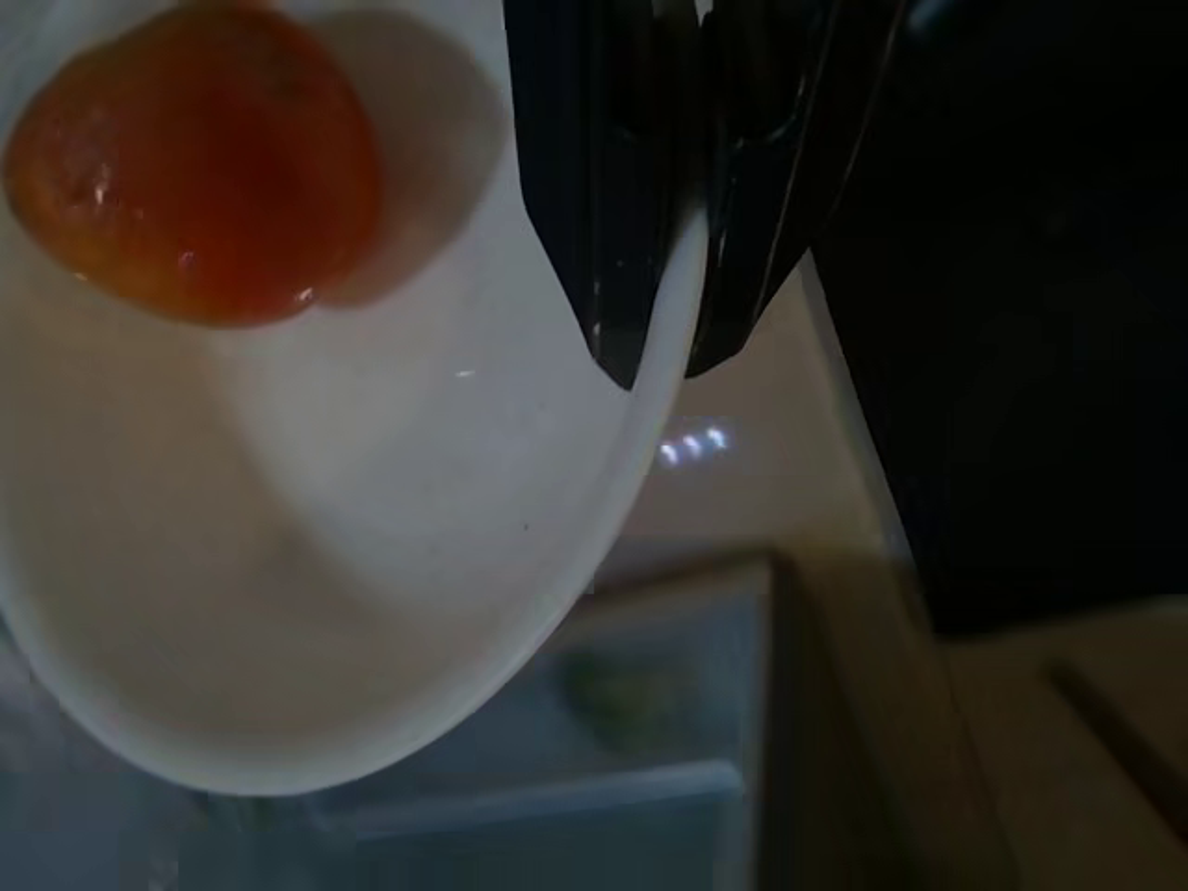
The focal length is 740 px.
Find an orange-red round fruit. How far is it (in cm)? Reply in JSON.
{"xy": [195, 160], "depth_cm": 11.4}
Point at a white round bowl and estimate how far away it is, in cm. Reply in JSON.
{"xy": [335, 596], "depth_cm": 13.1}
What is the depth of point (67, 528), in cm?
13.2
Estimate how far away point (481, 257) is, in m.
0.132
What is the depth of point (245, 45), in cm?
11.5
